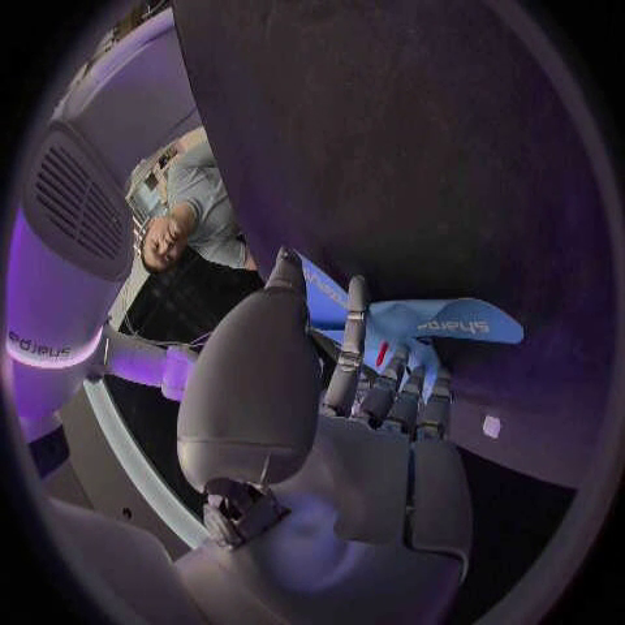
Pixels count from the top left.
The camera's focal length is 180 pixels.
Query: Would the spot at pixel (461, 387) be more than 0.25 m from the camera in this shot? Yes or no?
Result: no
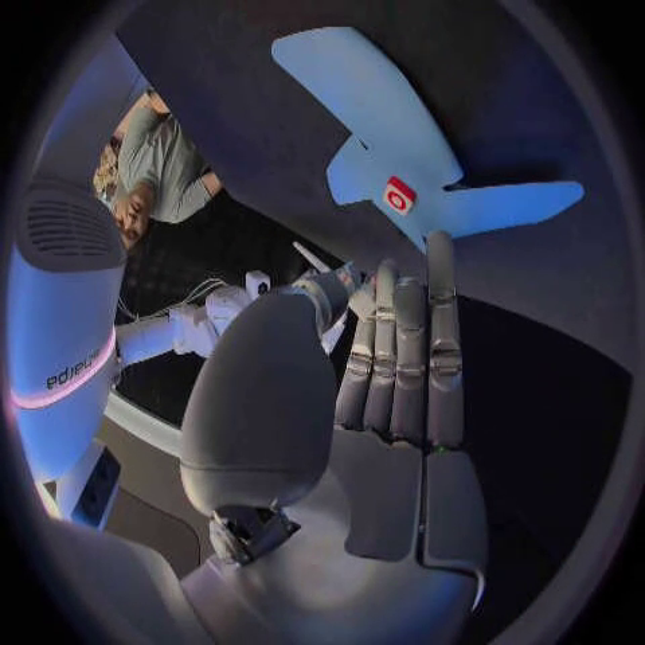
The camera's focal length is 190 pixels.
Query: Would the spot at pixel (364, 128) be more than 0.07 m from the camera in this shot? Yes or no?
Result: yes
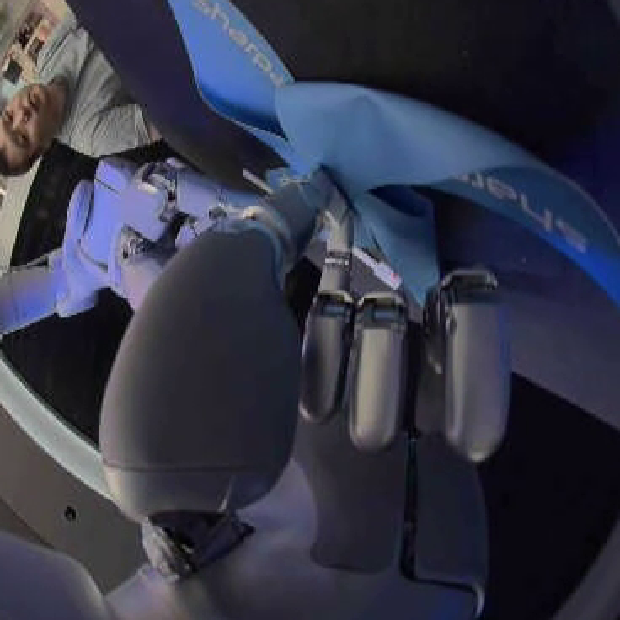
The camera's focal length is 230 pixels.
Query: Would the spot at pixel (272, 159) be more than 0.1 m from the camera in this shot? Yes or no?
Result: yes
